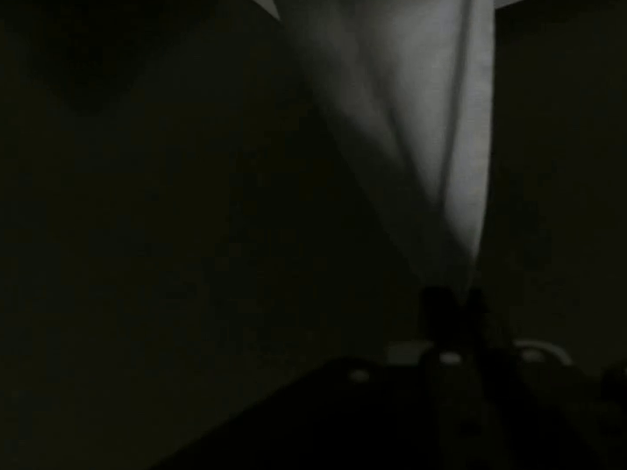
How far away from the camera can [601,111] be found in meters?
1.08

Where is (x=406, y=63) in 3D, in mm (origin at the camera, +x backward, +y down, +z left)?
(-192, -50, -28)

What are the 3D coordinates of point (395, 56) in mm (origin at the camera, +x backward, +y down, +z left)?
(-194, -53, -24)

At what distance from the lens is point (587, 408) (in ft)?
0.33

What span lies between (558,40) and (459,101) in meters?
1.09

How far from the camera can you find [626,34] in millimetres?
1091

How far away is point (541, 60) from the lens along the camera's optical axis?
3.804 feet

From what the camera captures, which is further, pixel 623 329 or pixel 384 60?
pixel 623 329

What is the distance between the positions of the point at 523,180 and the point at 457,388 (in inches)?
42.38

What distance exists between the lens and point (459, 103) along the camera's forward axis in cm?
18.5

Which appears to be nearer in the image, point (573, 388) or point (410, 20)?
point (573, 388)

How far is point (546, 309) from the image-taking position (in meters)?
1.05

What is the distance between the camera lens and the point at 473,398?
105mm

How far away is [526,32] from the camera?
1.19 m

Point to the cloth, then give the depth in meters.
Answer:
(415,63), 0.191 meters

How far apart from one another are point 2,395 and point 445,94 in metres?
0.64

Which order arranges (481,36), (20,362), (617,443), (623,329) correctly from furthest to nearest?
(623,329) → (20,362) → (481,36) → (617,443)

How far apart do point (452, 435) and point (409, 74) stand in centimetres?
12.5
